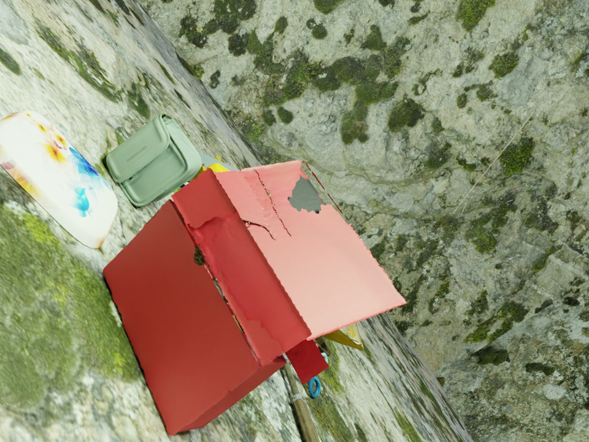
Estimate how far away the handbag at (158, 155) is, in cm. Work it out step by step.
Opposite edges: (120, 187), (187, 136)
Real span across the view ≈ 13.0 cm
Span in the image = √((187 - 120)² + (187 - 136)²) = 84 px
Focal length ≈ 560 px
Distance from the camera = focal length · real span / span in the image = 560 · 13.0 / 84 = 86.7 cm
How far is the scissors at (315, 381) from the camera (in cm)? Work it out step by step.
Opposite edges: (328, 355), (308, 395)
Real span across the view ≈ 7.9 cm
Span in the image = √((328 - 308)² + (395 - 355)²) = 45 px
Distance from the camera = focal length · real span / span in the image = 560 · 7.9 / 45 = 98.3 cm
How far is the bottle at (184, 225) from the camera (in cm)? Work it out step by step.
Opposite edges: (173, 201), (196, 245)
Real span across the view ≈ 8.7 cm
Span in the image = √((196 - 173)² + (245 - 201)²) = 50 px
Distance from the camera = focal length · real span / span in the image = 560 · 8.7 / 50 = 97.4 cm
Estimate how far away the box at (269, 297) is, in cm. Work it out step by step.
Opposite edges: (146, 383), (356, 232)
Real span across the view ≈ 26.7 cm
Span in the image = √((356 - 146)² + (383 - 232)²) = 259 px
Distance from the camera = focal length · real span / span in the image = 560 · 26.7 / 259 = 57.7 cm
